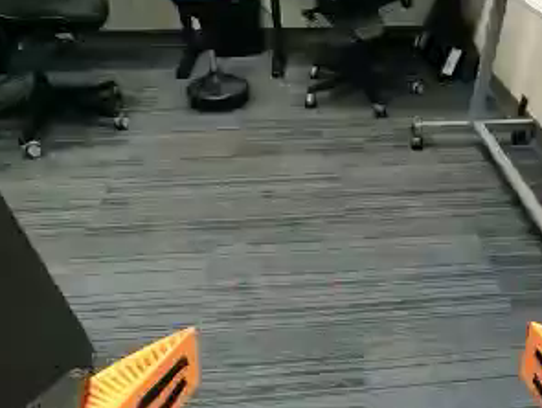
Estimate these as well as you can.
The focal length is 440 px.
is the carpet at <335, 274> closer than 3 metres to the camera Yes.
the depth at the surface at <344, 160>? 1.85 metres.
Find which of the surface at <109, 357> and the surface at <184, 94> lies farther from the camera. The surface at <184, 94>.
depth from camera for the surface at <250, 249> 1.46 metres.
how far the surface at <344, 160> from the carpet at <335, 274> 0.67 metres.
Farther one, the surface at <173, 217> or the surface at <384, 96>? The surface at <384, 96>.
How far is the surface at <250, 249> to the surface at <173, 217>? 0.34 metres.
